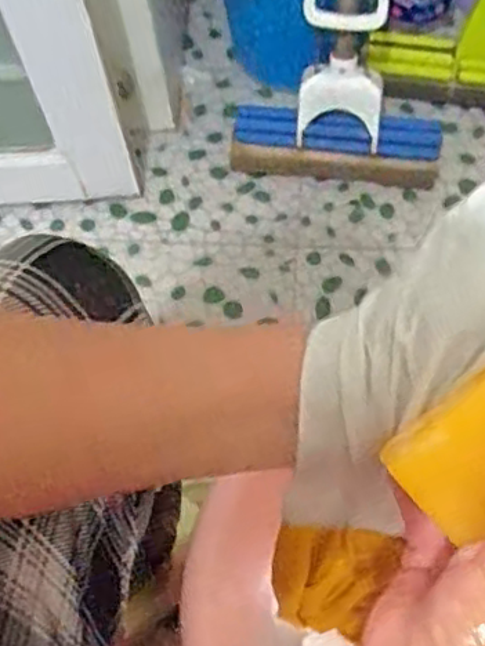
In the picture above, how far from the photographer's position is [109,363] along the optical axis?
12.54 inches

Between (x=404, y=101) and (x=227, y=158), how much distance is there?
0.261 meters

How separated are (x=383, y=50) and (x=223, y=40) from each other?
0.887ft

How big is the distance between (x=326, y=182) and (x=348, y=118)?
0.097 m

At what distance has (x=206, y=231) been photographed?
1063 millimetres

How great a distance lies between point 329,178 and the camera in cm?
107.7

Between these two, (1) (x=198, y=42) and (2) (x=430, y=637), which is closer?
(2) (x=430, y=637)

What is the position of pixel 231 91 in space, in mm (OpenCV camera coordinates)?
(-13, -327, 1184)

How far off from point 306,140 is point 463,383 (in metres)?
0.794

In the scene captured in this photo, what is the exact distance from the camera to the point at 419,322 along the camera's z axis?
11.49 inches

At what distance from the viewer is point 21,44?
89.5cm

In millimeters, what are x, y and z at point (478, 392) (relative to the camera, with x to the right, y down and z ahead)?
(88, 26, 284)

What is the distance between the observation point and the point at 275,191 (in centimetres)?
108.3

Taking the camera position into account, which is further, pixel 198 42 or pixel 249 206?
pixel 198 42

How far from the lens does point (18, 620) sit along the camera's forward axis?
0.385 metres

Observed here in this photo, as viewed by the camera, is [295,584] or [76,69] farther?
[76,69]

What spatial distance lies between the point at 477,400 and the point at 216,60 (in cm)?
104.6

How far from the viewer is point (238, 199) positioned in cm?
109.2

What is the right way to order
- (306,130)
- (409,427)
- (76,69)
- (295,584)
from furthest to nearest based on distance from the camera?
1. (306,130)
2. (76,69)
3. (295,584)
4. (409,427)

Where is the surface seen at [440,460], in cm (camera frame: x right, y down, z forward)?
(7.7, 5.3, 29.1)

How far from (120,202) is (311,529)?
768 millimetres

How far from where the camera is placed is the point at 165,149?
1.139m

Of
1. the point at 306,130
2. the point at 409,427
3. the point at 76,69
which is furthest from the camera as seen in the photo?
the point at 306,130
